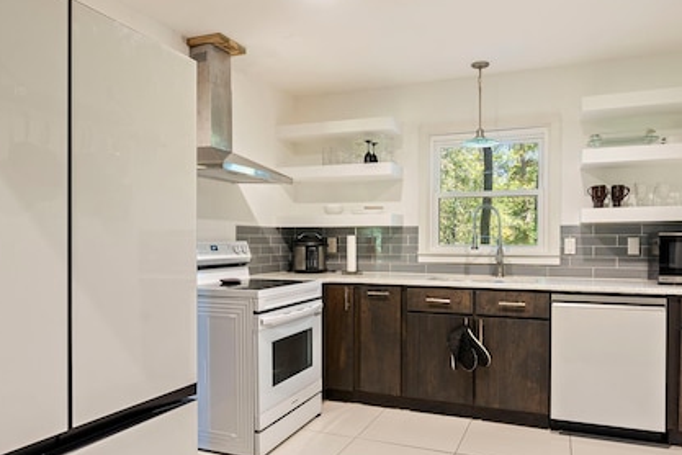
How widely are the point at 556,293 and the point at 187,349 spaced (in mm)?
2225

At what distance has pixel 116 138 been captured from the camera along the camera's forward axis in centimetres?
137

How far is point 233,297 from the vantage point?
8.83 feet

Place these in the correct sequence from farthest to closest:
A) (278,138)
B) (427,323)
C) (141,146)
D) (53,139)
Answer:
1. (278,138)
2. (427,323)
3. (141,146)
4. (53,139)

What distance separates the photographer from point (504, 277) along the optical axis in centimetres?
356

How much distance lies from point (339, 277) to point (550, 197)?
1657 millimetres

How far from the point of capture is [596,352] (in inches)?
109

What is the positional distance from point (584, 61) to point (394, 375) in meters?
2.54

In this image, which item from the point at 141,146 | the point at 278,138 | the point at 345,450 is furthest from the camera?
the point at 278,138

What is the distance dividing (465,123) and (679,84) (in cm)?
142

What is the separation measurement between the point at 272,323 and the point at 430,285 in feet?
3.60

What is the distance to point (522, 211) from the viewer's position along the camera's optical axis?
3716 millimetres

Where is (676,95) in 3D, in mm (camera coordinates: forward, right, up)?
(3025, 2060, 801)

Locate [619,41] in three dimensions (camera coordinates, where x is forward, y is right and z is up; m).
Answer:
(3.15, 1.75, 1.16)

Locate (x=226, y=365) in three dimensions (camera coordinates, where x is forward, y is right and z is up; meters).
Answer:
(2.65, -0.61, -0.75)

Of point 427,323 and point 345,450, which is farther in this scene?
point 427,323

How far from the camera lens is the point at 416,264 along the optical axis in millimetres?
3959

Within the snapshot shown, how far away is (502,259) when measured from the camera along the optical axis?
11.9 feet

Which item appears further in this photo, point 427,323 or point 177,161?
point 427,323

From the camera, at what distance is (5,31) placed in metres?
1.12

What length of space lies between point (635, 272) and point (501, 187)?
112 centimetres

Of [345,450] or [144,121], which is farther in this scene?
[345,450]

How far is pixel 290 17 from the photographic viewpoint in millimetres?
2972
